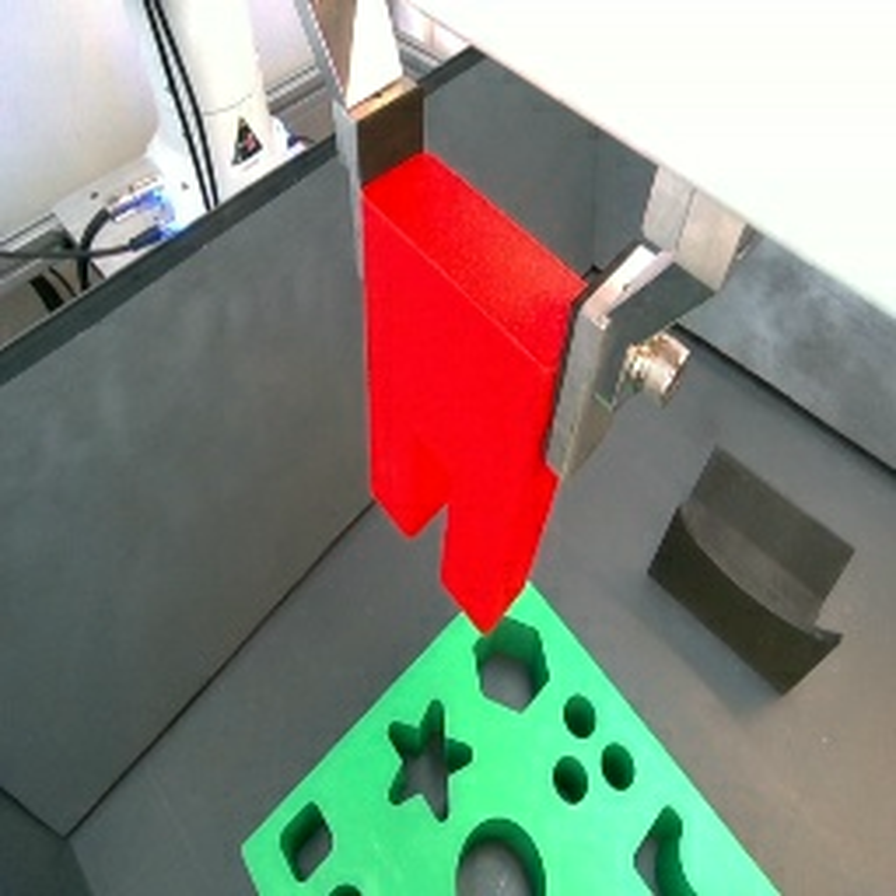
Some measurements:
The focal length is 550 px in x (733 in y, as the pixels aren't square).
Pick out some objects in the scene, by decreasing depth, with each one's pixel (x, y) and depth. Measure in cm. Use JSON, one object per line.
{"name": "black curved block", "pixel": [747, 561], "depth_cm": 46.4}
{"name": "green shape sorting board", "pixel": [512, 736], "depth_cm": 35.5}

